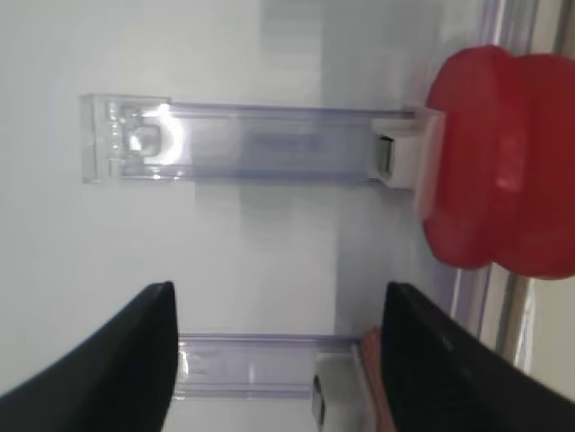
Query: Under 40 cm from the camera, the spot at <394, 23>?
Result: yes
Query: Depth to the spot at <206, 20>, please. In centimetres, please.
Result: 21.2 cm
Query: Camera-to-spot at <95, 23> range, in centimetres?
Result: 21.0 cm
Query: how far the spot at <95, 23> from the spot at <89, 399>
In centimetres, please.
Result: 18.2 cm
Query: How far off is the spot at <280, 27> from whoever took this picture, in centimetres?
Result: 21.4 cm
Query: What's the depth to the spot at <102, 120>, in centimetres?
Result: 22.3 cm
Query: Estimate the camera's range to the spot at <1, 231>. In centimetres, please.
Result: 23.8 cm
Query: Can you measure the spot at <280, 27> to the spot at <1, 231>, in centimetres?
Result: 15.9 cm
